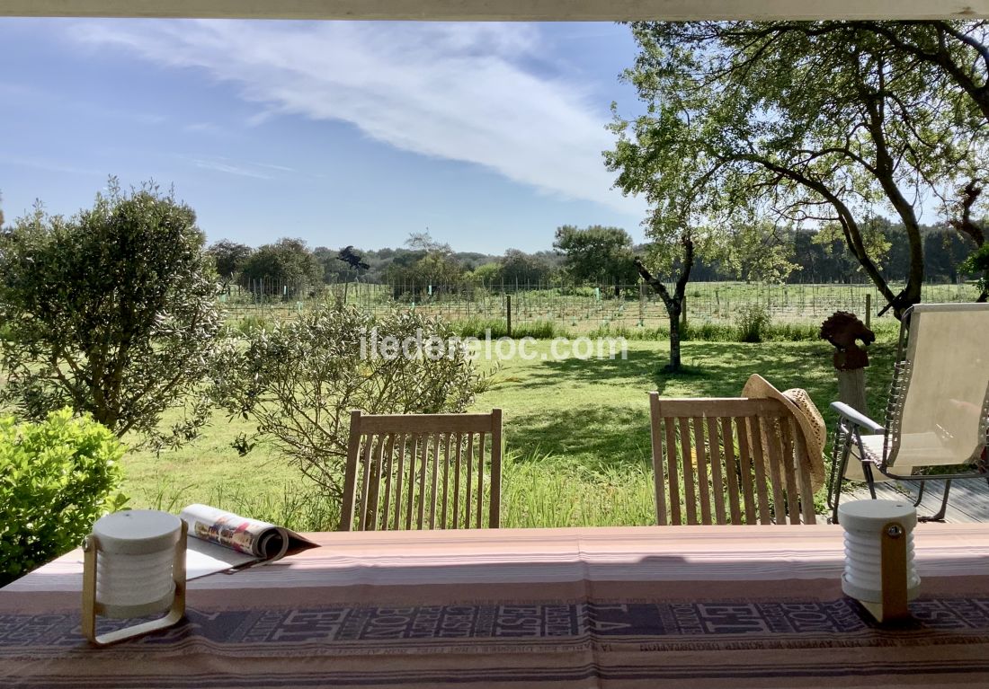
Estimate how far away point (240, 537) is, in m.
1.314
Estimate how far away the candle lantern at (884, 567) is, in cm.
100.2
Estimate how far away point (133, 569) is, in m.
0.960
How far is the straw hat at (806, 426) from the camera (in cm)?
198.6
